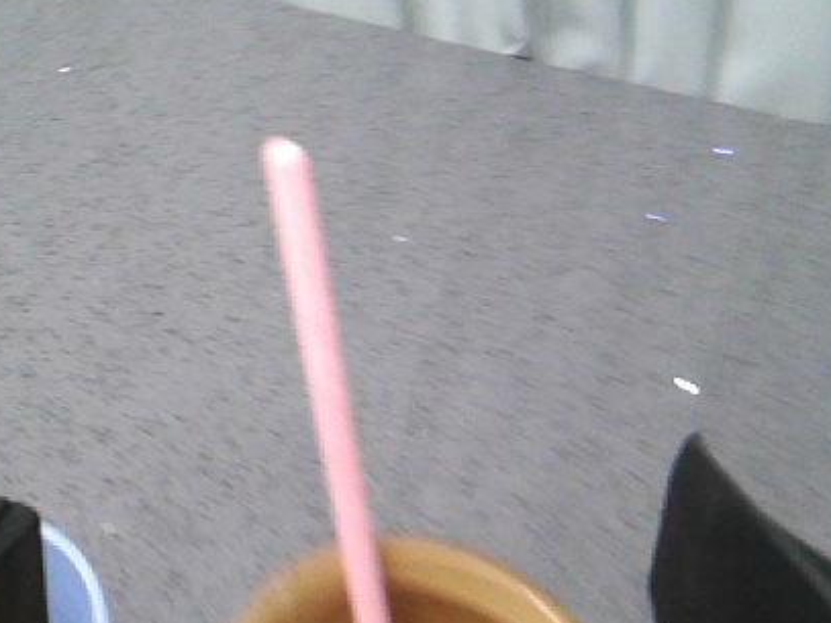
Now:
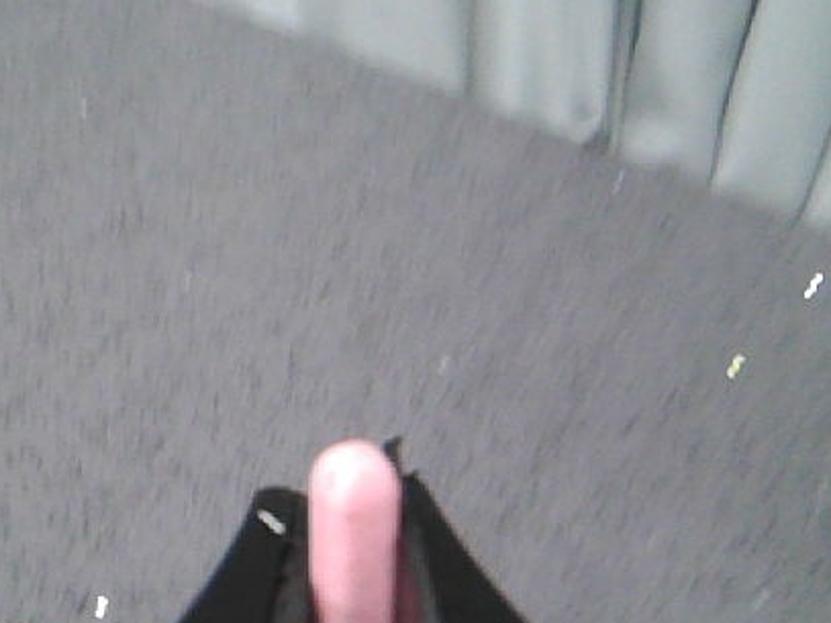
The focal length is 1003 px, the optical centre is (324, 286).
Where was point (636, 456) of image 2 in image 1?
[569, 290]
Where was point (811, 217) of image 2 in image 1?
[716, 95]
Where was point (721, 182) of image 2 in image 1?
[634, 78]
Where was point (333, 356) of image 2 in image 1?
hidden
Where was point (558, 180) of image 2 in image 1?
[493, 89]
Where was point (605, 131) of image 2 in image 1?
[529, 45]
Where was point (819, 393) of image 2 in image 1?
[728, 230]
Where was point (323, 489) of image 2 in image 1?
moved
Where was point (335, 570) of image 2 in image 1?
moved
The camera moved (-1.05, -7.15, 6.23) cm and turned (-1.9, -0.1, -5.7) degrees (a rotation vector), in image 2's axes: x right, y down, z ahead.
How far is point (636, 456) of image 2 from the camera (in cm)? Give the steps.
In image 1: (569, 290)
Lens distortion: small
Without the rotation = (569, 290) rotated by (1.9, 0.1, 5.7) degrees = (571, 281)
Shift in y = 281 - 456 = -175 px
Pixels from centre = 281 - 286 = -5 px
Depth = (focal length · move down - pixels from centre · move ahead) / shift = (1003 · (-7.15) - (-5) · 6.23) / (-175) = (-7171.45 - (-31.15)) / (-175) = -7140.3 / (-175) = 40.8 cm
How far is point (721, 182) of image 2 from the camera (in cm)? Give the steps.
In image 1: (634, 78)
Lens distortion: small
Without the rotation = (634, 78) rotated by (1.9, 0.1, 5.7) degrees = (659, 75)
Shift in y = 75 - 182 = -107 px
Pixels from centre = 75 - 286 = -211 px
Depth = (focal length · move down - pixels from centre · move ahead) / shift = (1003 · (-7.15) - (-211) · 6.23) / (-107) = (-7171.45 - (-1314.53)) / (-107) = -5856.92 / (-107) = 54.7 cm
